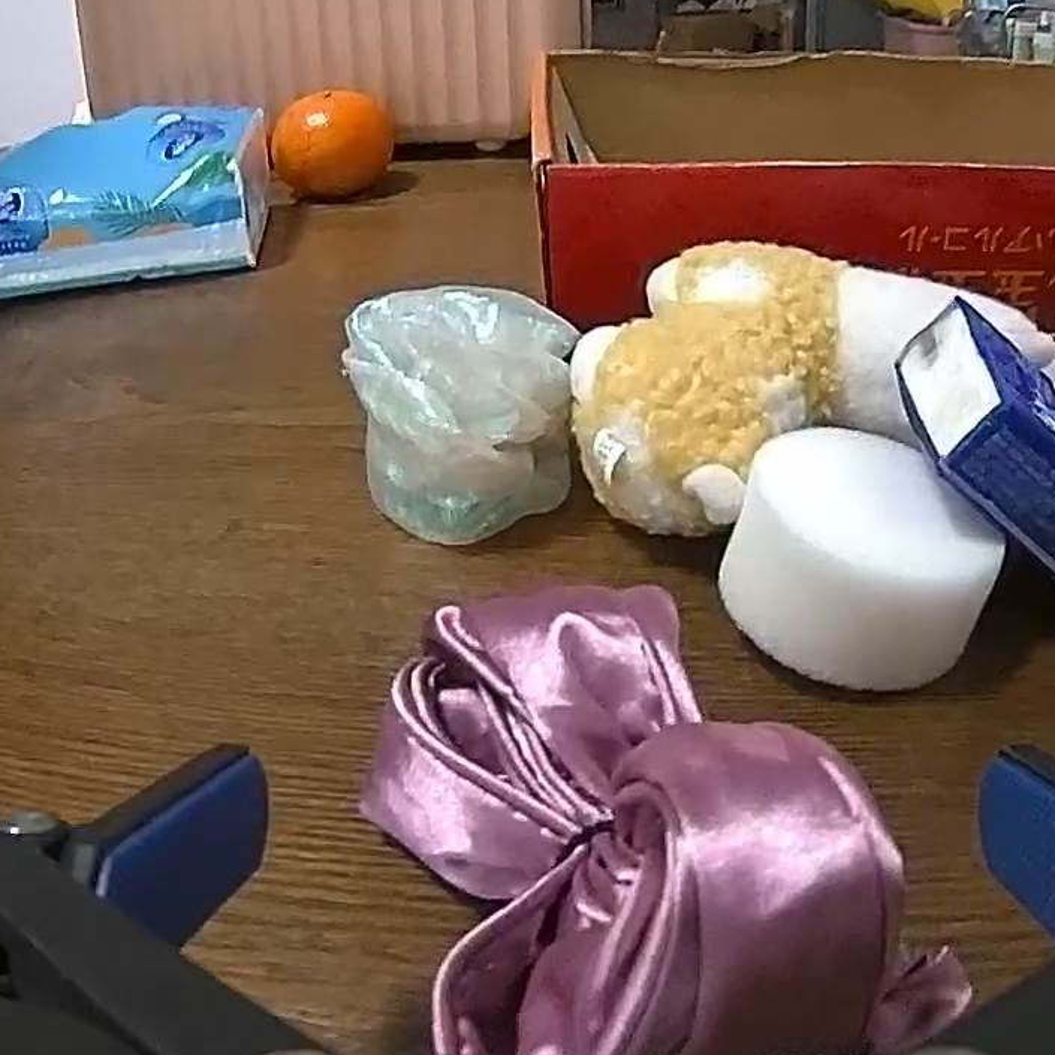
Query: Using top-left origin pixel coordinates, which of the white foam cylinder @ (855, 570) or the yellow plush has the minimum vertical coordinate?
Result: The yellow plush
Query: Turn the image upside down: which of the yellow plush or the white foam cylinder @ (855, 570) would now appear lower?
Result: The yellow plush
